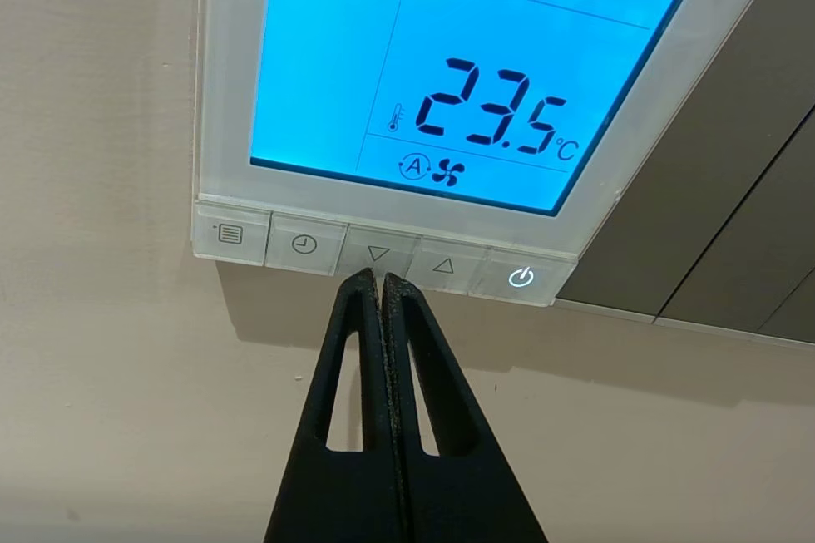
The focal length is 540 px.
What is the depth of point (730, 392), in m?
0.18
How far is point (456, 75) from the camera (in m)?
0.09
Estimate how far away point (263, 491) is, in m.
0.23
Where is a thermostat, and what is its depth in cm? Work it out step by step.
Position in the image: (432, 130)
Edges: (198, 152), (648, 152)
Span in pixels = 648 - 198 = 450 px
Real span ≈ 8.6 cm
Distance = focal length * real span / span in pixels = 540 * 8.6 / 450 = 10.3 cm
